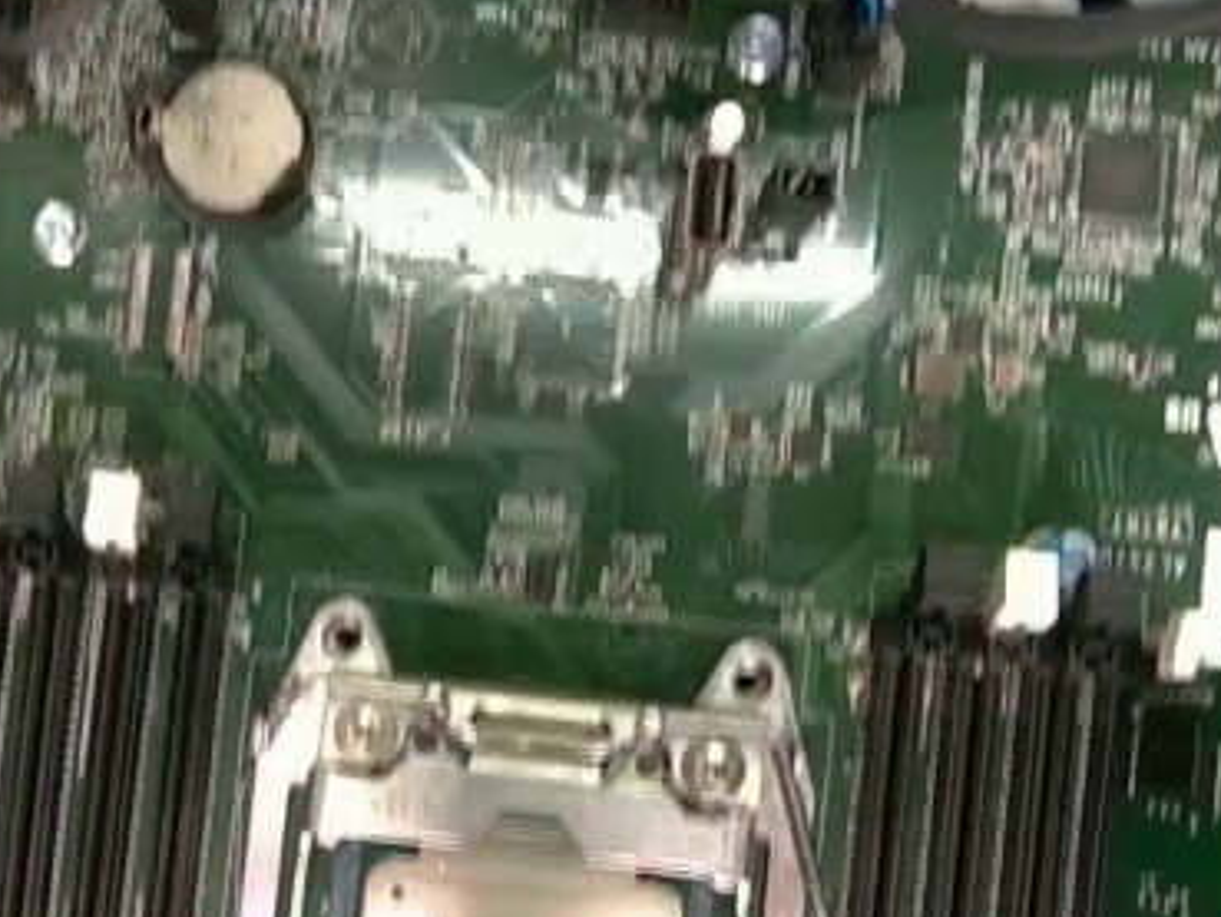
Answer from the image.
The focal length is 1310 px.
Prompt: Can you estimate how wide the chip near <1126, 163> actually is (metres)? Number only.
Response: 0.011

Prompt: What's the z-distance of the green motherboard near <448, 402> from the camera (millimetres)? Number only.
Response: 182

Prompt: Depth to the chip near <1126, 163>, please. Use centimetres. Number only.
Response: 18.0

